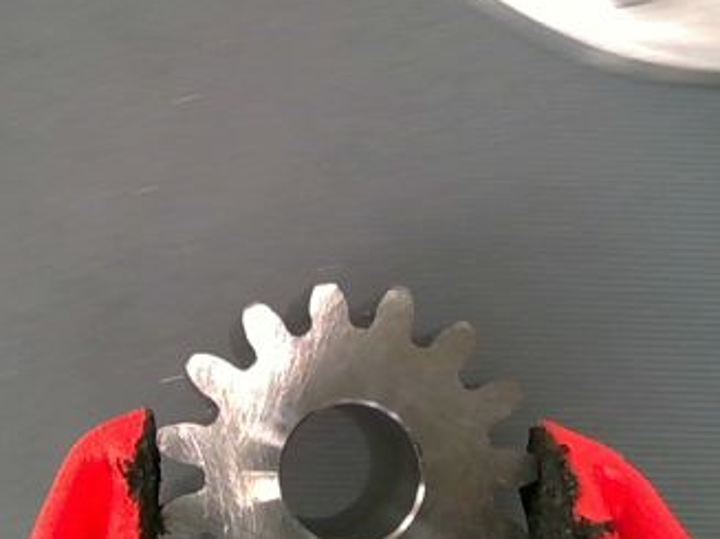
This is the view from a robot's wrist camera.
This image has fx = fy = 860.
**Checking: how far is pixel (335,190) from my camera right now in millimetres?**
Roughly 144 millimeters.

**distance camera pixel (313,29)
Use millimetres.**
Roughly 147 millimeters.

**What's nearer the camera in this picture, pixel (714,113) or pixel (509,489)?**
Pixel (509,489).

**What is the distance between the camera and pixel (712,357) in millimetres?**
Roughly 149 millimeters.

**Does pixel (153,441) sit beyond the 200 millimeters mark from the camera? (Y/N)**
N.

**Give me the range from the camera to pixel (696,245). Use millimetres.**
Roughly 151 millimeters.

**How far is pixel (509,489) away from pixel (313,29) in millimetres?**
Roughly 87 millimeters.

